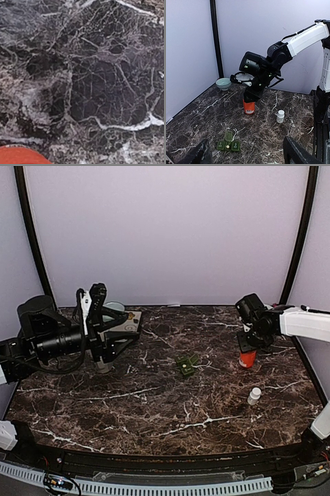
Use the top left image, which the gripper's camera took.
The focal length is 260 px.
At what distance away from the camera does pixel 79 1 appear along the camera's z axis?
22.7 cm

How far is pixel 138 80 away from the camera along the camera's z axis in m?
0.240

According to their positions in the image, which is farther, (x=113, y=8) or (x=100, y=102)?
(x=113, y=8)

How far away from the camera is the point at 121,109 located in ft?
0.749

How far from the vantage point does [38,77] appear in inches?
7.94

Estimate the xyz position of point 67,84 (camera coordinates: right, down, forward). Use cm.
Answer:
(-1.2, 0.2, 21.1)

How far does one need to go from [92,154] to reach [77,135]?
0.83 inches

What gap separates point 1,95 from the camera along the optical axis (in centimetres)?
18.8

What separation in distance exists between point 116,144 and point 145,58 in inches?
3.39

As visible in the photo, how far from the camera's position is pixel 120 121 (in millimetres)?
226

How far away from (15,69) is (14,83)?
0.011 m

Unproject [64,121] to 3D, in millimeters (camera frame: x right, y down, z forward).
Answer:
(-14, 31, 205)

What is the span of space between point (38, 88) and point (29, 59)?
24 mm

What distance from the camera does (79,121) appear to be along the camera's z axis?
21.0 cm

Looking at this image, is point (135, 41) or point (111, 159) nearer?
point (111, 159)

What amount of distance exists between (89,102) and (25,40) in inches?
2.85

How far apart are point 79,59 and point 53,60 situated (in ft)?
0.073

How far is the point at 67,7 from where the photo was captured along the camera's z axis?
0.727ft

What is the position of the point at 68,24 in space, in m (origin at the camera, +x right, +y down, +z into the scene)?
(-0.011, -0.049, 0.219)

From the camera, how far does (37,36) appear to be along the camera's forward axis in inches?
8.12
